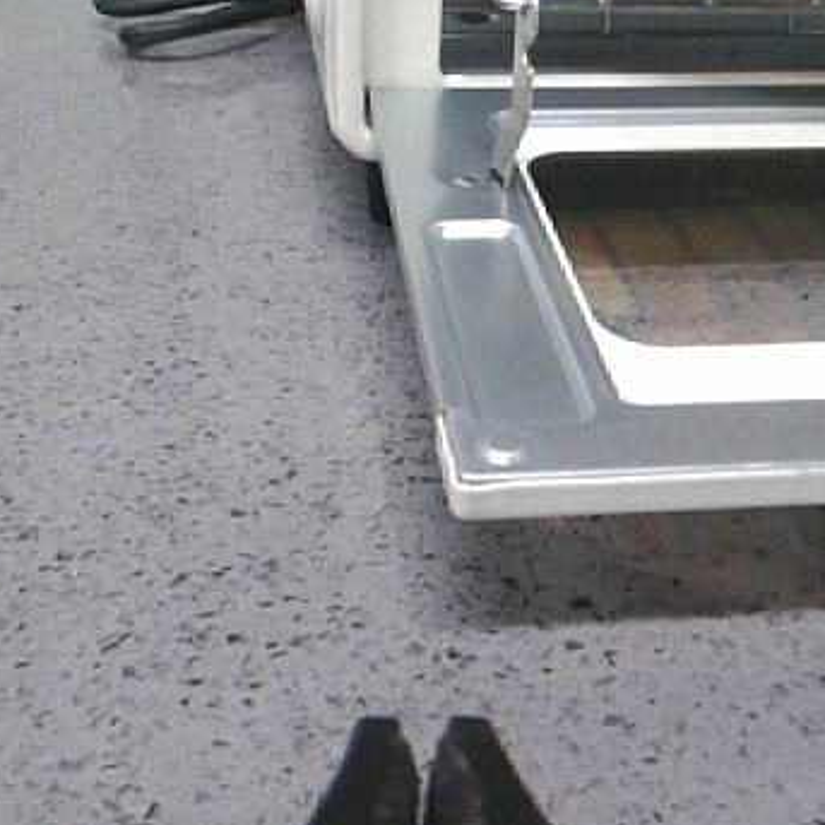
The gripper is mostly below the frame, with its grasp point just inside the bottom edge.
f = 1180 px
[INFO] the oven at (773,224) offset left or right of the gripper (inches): right by 4.0
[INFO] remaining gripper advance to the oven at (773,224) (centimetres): 23.8
